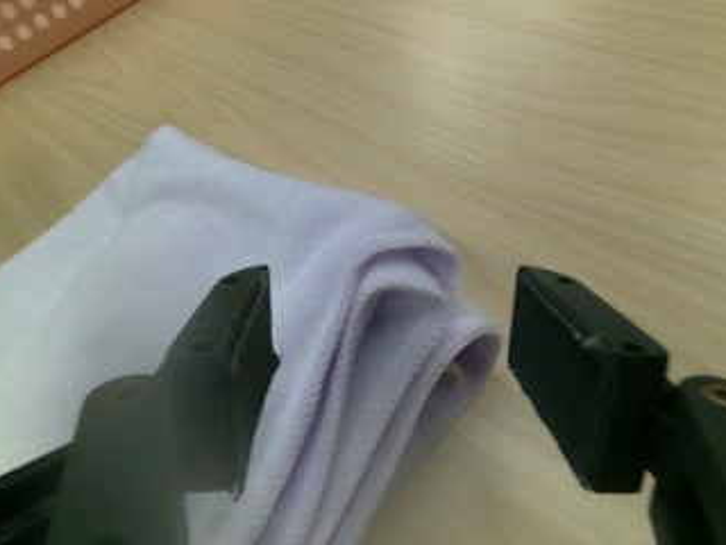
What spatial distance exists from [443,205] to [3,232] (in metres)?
0.231

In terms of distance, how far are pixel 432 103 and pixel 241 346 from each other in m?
0.212

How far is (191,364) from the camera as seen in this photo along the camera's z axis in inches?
2.67

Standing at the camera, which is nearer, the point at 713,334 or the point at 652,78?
the point at 713,334

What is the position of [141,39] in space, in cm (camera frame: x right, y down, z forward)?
(-16.2, -17.1, 35.5)

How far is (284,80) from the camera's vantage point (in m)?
0.290

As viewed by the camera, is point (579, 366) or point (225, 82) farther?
point (225, 82)

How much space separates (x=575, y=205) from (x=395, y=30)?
169mm

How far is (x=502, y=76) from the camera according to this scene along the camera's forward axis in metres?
0.258

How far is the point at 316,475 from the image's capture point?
0.108 m

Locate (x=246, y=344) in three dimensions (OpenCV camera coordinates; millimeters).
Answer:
(-18, 11, 77)

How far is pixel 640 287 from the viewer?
17.8 centimetres

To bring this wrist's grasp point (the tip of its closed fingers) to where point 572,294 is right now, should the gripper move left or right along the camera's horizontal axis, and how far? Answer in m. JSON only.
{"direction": "right", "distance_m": 0.032}

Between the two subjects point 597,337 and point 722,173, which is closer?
point 597,337

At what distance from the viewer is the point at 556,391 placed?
84mm

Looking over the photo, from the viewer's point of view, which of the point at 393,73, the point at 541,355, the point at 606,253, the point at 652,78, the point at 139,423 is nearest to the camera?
the point at 139,423

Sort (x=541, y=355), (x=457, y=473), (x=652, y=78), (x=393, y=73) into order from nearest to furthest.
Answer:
1. (x=541, y=355)
2. (x=457, y=473)
3. (x=652, y=78)
4. (x=393, y=73)

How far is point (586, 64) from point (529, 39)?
0.123ft

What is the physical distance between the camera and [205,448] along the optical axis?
0.069 m

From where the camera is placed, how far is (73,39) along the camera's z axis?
373mm

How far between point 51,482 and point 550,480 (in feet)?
0.439

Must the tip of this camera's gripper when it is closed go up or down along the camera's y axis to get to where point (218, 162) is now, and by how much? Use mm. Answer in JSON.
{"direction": "up", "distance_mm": 54}

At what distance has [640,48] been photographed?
0.253 meters

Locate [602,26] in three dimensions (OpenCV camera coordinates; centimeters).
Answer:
(13.0, -13.3, 26.9)

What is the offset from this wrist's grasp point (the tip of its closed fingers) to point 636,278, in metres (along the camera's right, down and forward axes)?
(0.093, -0.004, 0.068)

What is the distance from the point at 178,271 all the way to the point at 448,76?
17.6 centimetres

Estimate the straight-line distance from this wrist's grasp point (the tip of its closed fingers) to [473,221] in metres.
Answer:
0.107
